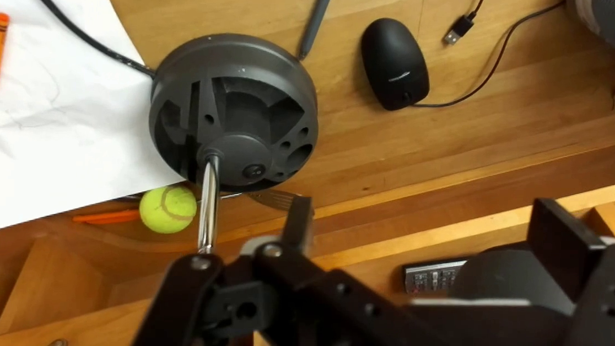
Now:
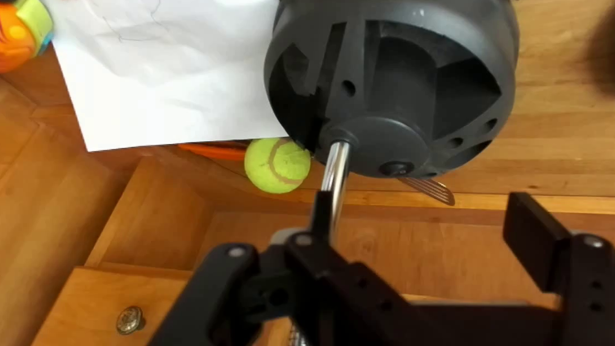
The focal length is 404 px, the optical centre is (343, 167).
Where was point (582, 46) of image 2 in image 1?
[349, 83]
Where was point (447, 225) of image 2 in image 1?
[317, 236]
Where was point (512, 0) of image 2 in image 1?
[300, 62]
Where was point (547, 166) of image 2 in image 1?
[367, 169]
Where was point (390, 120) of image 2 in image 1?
[241, 136]
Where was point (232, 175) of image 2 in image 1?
[125, 240]
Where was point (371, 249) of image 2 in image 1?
hidden
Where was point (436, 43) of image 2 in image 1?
[262, 91]
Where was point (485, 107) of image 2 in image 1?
[297, 120]
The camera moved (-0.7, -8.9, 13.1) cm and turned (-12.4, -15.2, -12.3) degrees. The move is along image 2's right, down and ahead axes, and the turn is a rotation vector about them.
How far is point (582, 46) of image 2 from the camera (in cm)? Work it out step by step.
Same point in image 1: (349, 83)
Lens distortion: small
With the camera's turn undone = (349, 83) rotated by (12.4, 15.2, 12.3) degrees = (494, -4)
Shift in x = 494 - 582 = -88 px
Pixels from centre = 494 - 343 = 151 px
Depth = (focal length * move right - pixels from centre * move ahead) / shift = (404 * (-0.7) - 151 * 13.1) / (-88) = (-282.8 - 1978.1) / (-88) = -2260.9 / (-88) = 25.7 cm
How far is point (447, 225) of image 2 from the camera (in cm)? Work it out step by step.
Same point in image 1: (317, 236)
Lens distortion: small
With the camera's turn undone = (317, 236) rotated by (12.4, 15.2, 12.3) degrees = (420, 153)
Shift in y = 153 - 225 = -72 px
Pixels from centre = 153 - 167 = -14 px
Depth = (focal length * move down - pixels from centre * move ahead) / shift = (404 * (-8.9) - (-14) * 13.1) / (-72) = (-3595.6 - (-183.4)) / (-72) = -3412.2 / (-72) = 47.4 cm
